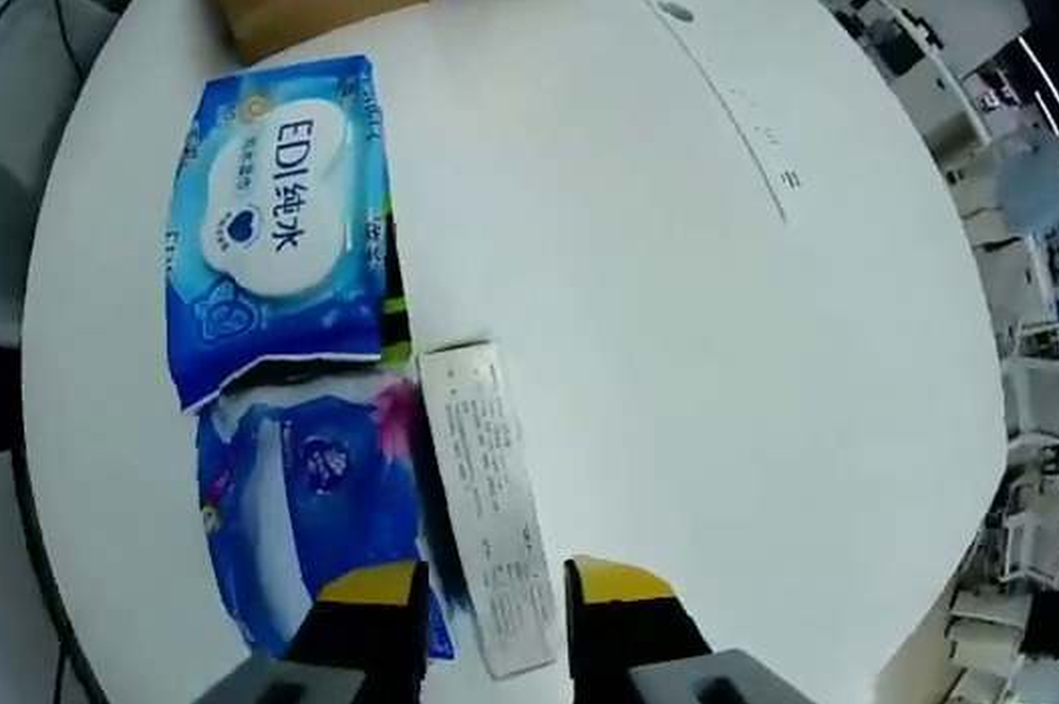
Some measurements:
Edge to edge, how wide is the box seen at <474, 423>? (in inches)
1.1
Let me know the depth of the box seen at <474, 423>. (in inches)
5.2
